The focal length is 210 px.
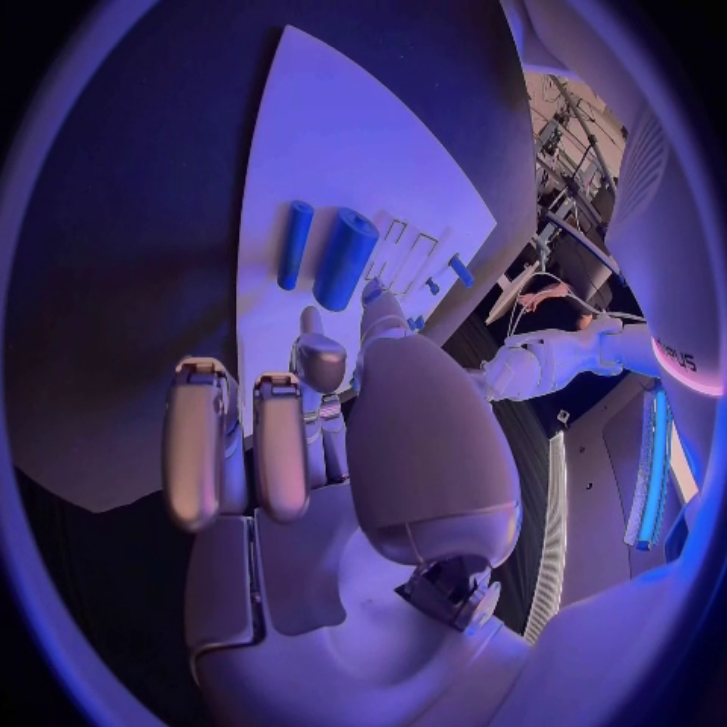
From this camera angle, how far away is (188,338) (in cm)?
12.2

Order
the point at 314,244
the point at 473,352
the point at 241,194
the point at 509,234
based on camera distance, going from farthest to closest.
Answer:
1. the point at 473,352
2. the point at 509,234
3. the point at 314,244
4. the point at 241,194

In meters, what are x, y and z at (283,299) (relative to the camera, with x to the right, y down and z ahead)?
(-0.060, -0.041, 0.156)

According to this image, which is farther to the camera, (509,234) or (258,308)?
(509,234)

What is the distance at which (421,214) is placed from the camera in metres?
0.17

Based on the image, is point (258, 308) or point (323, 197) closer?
point (323, 197)

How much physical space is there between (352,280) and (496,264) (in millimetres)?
534

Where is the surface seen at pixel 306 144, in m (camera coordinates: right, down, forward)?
(-0.027, -0.093, 0.083)

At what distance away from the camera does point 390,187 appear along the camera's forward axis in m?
0.13

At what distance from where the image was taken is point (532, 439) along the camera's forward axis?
1.75 meters

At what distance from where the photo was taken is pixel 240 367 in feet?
0.59

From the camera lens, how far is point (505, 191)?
22.2 cm

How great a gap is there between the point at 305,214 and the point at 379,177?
6.3cm

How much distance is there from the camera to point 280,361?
8.45 inches

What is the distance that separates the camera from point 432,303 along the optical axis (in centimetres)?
36.8

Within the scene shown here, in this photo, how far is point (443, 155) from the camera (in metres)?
0.13

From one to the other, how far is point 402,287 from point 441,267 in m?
0.08

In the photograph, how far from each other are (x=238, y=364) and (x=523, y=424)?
8.357ft

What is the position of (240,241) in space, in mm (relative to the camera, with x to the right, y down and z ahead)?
(-70, -58, 101)

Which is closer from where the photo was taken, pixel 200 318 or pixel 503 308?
pixel 200 318

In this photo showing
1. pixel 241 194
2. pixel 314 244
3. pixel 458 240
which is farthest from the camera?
pixel 458 240

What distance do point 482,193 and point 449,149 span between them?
110 millimetres

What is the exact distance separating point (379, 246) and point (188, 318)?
16.0 cm
